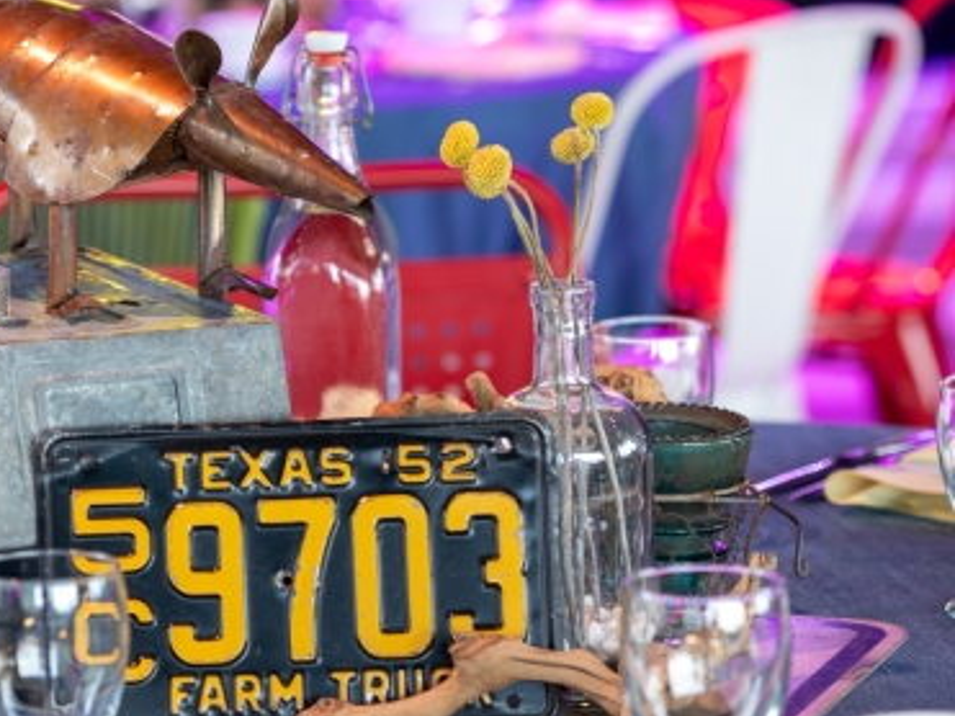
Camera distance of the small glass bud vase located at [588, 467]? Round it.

196 cm

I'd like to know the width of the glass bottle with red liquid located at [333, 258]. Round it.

7 cm

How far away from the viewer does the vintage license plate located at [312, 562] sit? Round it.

192 cm

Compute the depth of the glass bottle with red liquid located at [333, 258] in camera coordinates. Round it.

227 cm

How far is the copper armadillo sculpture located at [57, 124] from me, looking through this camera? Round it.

198 cm

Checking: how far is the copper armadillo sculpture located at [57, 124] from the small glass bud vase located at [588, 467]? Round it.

33 cm

